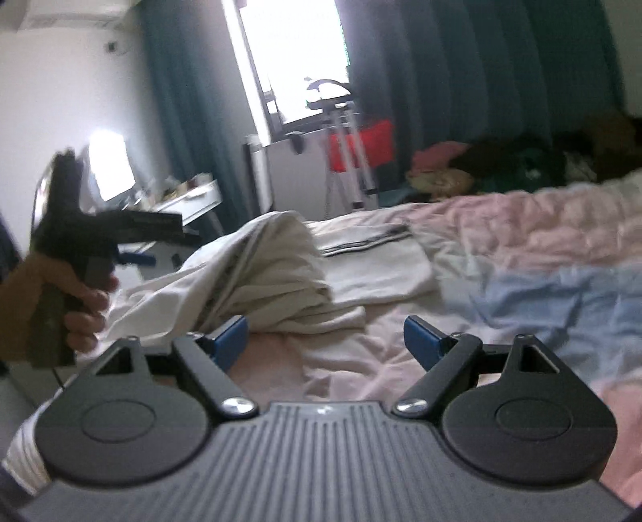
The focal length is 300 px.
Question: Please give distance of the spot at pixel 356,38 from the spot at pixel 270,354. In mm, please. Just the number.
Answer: 1568

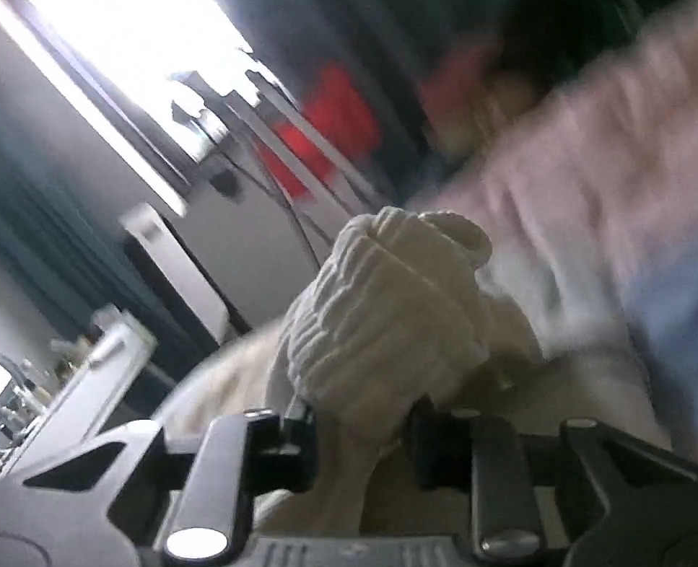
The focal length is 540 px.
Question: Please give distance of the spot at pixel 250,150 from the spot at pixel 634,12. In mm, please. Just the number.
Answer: 876

